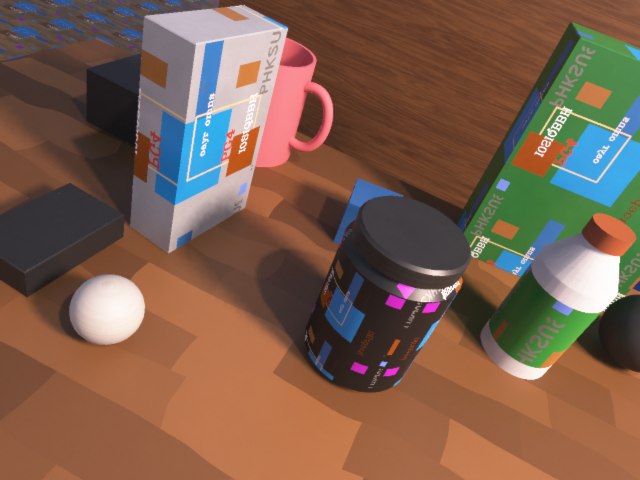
the depth at the box near column 54, row 236, in inches? Number only.

13.4

In this image, is pixel column 414, row 321 over 30 inches away from the camera? Yes or no?

No

Ranking pixel column 345, row 365 and pixel column 586, row 126 by distance from the camera, which comes out farther?

pixel column 586, row 126

Next: pixel column 495, row 322 or the ball near column 107, row 309, which is closer to the camera?

ball near column 107, row 309

Pixel column 590, row 438 farther than pixel column 349, row 241 by, in inches? Number only.

2.7

Estimate how far from the lens the jar near column 385, row 292 is. (in inches) Number only.

11.1

